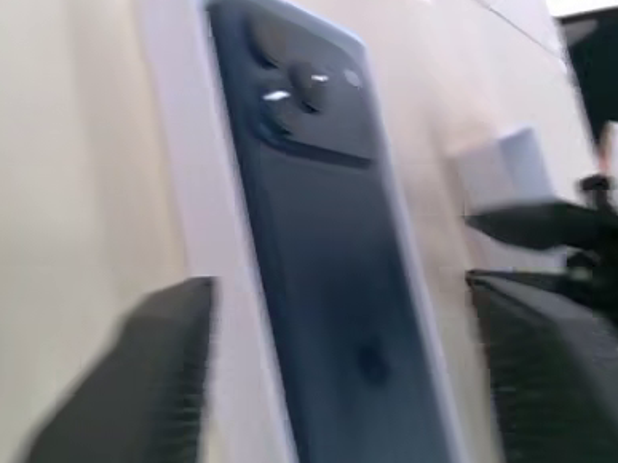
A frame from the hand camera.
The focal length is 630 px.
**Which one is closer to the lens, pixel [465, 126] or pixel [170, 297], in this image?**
pixel [170, 297]

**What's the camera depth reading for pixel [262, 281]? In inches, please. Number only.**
6.6

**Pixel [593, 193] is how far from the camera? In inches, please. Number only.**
11.1

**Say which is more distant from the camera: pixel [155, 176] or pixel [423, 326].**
pixel [423, 326]

